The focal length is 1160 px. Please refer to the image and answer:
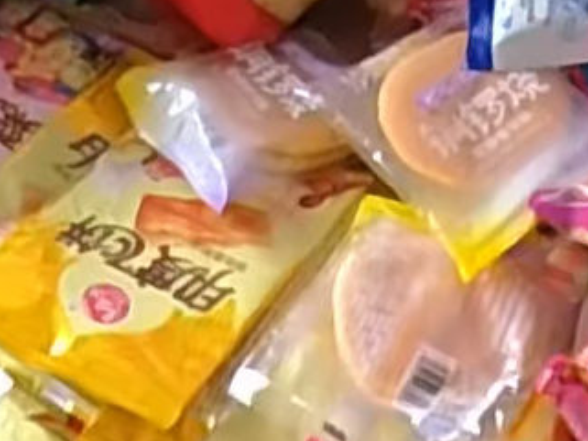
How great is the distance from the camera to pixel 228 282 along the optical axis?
0.448 meters

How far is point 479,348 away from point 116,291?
0.136 m

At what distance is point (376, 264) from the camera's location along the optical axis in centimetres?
43.7

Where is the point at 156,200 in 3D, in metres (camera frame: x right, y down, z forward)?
(-0.055, -0.009, 0.473)

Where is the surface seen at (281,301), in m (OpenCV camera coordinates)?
(-0.004, 0.030, 0.442)

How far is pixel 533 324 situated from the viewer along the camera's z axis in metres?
0.425

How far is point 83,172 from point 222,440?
135mm

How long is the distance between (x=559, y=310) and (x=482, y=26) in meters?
0.122

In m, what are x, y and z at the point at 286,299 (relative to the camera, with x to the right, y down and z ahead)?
(-0.002, 0.029, 0.442)

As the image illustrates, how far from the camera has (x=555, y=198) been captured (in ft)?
1.398

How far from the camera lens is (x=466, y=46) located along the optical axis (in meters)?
0.478

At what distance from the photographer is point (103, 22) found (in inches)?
21.29

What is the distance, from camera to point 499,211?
43.5cm

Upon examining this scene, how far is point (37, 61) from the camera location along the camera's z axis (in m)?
0.515

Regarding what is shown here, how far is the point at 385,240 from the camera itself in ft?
1.459

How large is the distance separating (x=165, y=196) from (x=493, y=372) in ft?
0.499

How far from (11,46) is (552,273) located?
0.835 ft
